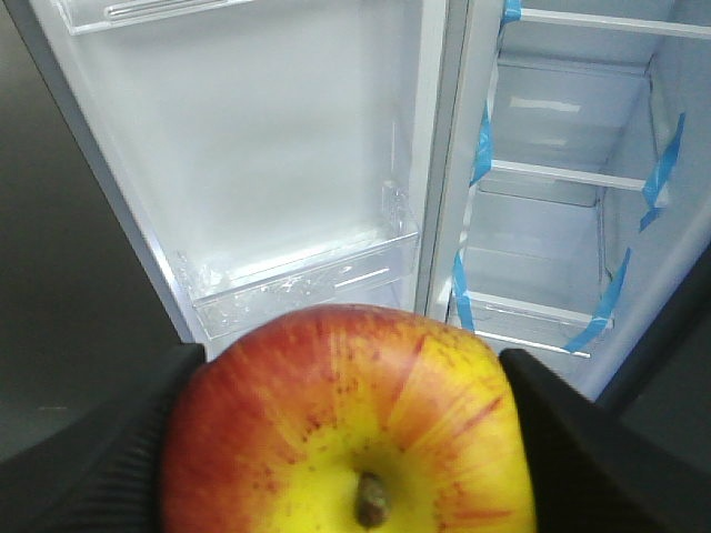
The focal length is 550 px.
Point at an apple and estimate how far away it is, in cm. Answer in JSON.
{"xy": [353, 419], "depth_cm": 9.1}
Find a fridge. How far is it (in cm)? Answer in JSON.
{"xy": [484, 167], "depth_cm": 91.3}
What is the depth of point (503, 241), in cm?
140.1
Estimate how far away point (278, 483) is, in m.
0.087
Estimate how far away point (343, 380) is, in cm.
9.2
